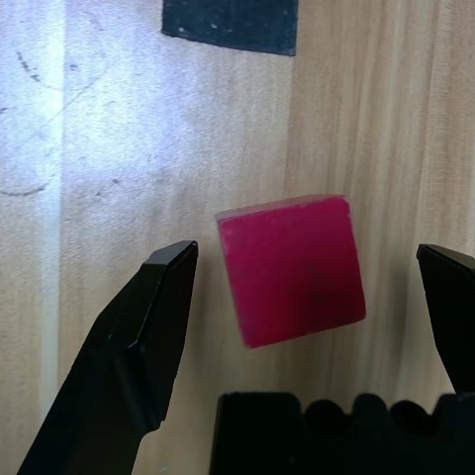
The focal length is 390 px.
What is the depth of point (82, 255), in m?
0.141
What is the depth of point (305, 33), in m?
0.150
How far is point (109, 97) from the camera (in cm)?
14.0
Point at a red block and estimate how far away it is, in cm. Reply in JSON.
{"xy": [290, 251], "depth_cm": 11.7}
